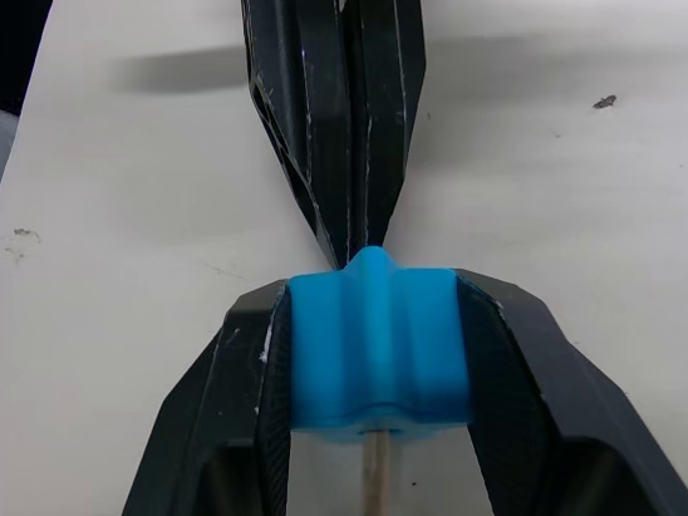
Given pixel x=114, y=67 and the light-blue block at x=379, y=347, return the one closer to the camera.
The light-blue block at x=379, y=347
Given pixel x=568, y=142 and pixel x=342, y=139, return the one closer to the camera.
Pixel x=342, y=139
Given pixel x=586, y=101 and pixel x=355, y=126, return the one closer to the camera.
Pixel x=355, y=126
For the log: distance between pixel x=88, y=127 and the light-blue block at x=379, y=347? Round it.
11 centimetres
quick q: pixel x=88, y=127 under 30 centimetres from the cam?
Yes
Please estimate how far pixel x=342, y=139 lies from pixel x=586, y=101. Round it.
9 centimetres
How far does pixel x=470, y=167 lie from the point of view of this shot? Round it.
13 centimetres
